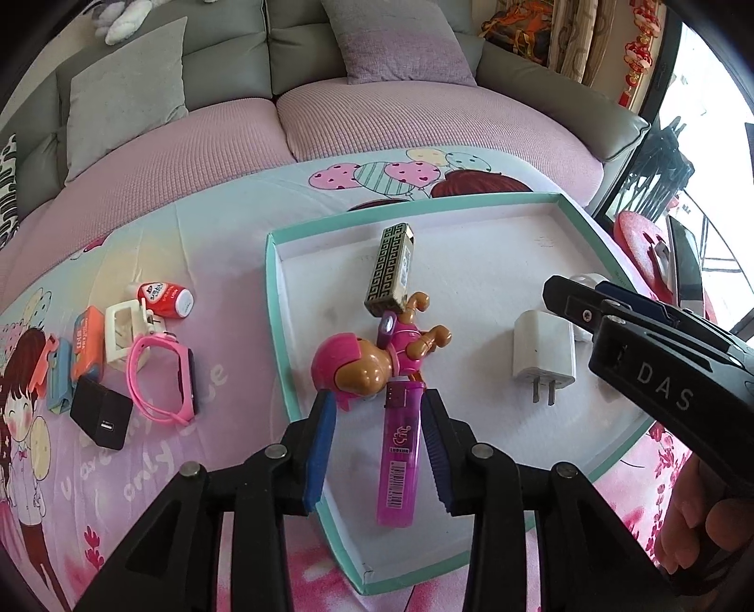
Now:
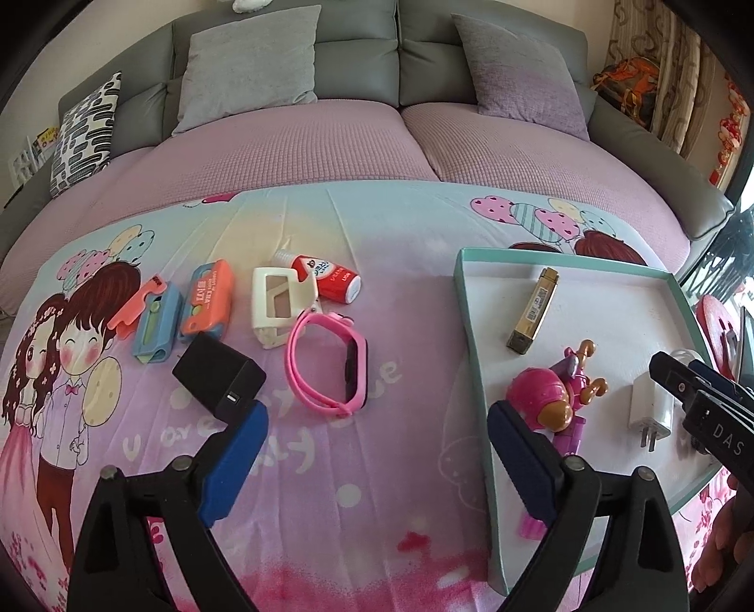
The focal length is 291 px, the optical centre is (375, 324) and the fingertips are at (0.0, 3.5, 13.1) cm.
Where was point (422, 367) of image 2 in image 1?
[245, 363]
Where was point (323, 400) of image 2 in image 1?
[162, 413]
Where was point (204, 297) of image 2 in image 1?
[81, 344]
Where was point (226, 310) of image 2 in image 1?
[99, 350]
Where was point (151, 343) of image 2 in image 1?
[56, 395]
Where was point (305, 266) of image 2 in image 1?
[145, 293]
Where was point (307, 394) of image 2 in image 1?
[150, 411]
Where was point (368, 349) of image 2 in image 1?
[194, 357]
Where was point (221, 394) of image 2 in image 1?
[95, 426]
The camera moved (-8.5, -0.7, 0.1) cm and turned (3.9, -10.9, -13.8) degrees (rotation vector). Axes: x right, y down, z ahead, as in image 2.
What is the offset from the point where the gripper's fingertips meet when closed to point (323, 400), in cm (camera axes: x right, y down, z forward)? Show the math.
In image 1: (162, 413)
Lens distortion: too large to triangulate
Depth ≈ 15.2 cm
Right of the camera ≈ -2.9 cm
Down from the camera ≈ 4.1 cm
Offset = (right, down, depth) - fingertips = (-2.9, 4.1, 15.2) - (0.0, 3.5, 13.1) = (-2.9, 0.6, 2.1) cm
Between the fingers? no
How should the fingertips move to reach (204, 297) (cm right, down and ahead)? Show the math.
In image 1: (81, 344)
Lens distortion: too large to triangulate
Depth ≈ 18.9 cm
Right of the camera ≈ -12.8 cm
Down from the camera ≈ -2.0 cm
Offset = (right, down, depth) - fingertips = (-12.8, -2.0, 18.9) - (0.0, 3.5, 13.1) = (-12.8, -5.5, 5.8) cm
Between the fingers? no
